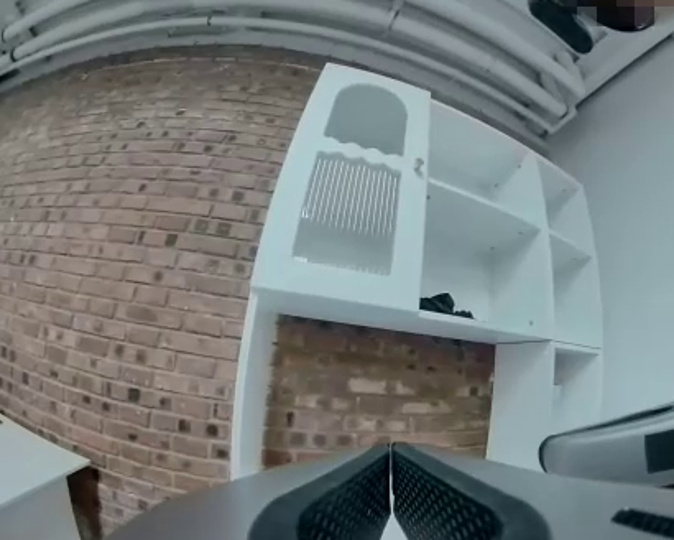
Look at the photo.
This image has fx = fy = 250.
- Work out which of the surface at (484, 206) and the surface at (395, 366) is closer to the camera.
- the surface at (484, 206)
- What is the depth value of the surface at (408, 325)?
- about 571 mm
- Let me know how far beyond the surface at (295, 145) the surface at (359, 333) sits along the viewing direction.
- about 210 mm
- From the surface at (258, 442), how far is the surface at (484, 206)?
- about 810 mm
- What's the camera depth reading for the surface at (249, 252)?
- about 771 mm
